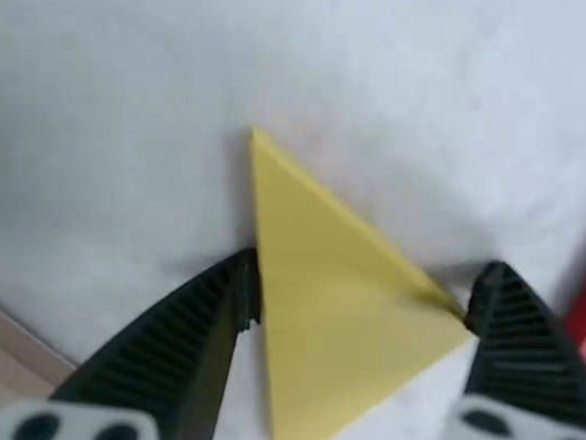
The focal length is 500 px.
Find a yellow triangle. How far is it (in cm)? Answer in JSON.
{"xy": [357, 320], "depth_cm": 12.0}
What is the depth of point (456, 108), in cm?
10.3
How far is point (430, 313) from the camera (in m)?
0.12
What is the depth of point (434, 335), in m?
0.12
